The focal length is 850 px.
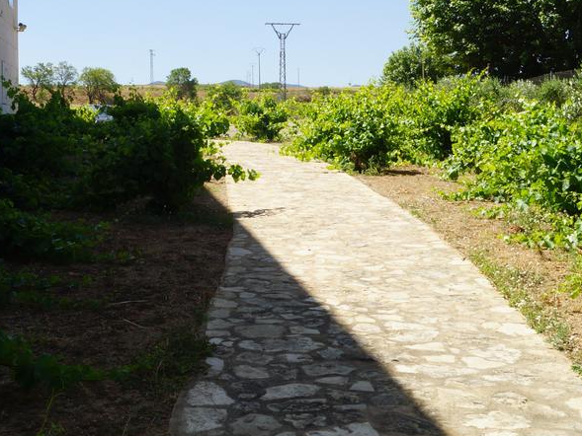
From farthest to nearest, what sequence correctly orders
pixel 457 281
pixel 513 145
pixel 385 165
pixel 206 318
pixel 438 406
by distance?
pixel 385 165 → pixel 513 145 → pixel 457 281 → pixel 206 318 → pixel 438 406

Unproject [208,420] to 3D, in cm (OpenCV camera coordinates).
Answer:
(-41, 99, 428)

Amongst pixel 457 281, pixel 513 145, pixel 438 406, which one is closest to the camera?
pixel 438 406

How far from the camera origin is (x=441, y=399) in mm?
4685

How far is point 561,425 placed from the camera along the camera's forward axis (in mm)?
4338

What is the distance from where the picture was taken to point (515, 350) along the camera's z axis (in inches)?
221

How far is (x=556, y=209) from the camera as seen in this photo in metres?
9.10

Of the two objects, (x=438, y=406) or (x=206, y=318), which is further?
(x=206, y=318)

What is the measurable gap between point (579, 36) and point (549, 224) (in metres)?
30.4

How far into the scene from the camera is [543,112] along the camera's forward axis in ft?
35.4

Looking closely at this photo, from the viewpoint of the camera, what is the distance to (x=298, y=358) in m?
5.35

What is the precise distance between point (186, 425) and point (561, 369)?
2.35 metres

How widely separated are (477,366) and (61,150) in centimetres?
759

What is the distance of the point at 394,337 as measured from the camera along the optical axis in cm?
584

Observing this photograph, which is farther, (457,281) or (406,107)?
(406,107)

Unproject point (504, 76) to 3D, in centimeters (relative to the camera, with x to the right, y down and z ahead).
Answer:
(982, -656, 3917)

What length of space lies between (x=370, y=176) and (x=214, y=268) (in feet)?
31.8

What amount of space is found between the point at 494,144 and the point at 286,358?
8274mm

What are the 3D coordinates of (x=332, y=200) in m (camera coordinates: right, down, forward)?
(0.64, -0.28, 13.31)

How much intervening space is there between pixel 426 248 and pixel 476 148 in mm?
5043

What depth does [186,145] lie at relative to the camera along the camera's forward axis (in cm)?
1049

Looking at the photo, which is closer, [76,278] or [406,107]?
[76,278]

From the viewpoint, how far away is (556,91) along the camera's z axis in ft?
107
